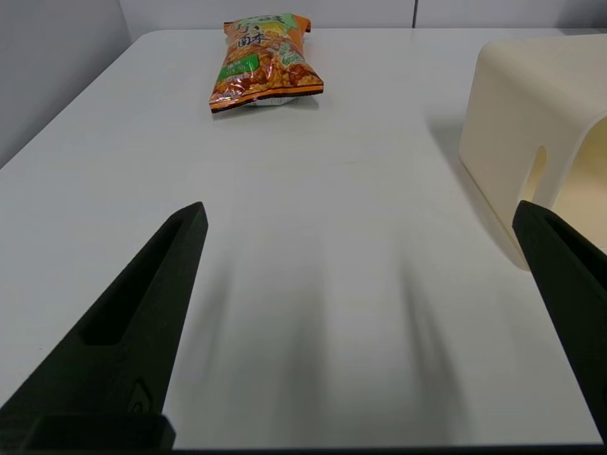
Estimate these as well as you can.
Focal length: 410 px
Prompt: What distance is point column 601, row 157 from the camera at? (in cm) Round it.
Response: 28 centimeters

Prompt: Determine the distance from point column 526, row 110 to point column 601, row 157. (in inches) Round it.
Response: 5 inches

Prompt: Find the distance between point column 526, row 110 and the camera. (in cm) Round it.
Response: 21 centimeters

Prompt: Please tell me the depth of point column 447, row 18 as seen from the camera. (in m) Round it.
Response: 0.55 meters

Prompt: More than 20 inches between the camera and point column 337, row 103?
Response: no

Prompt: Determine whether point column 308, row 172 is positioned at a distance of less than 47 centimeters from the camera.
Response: yes

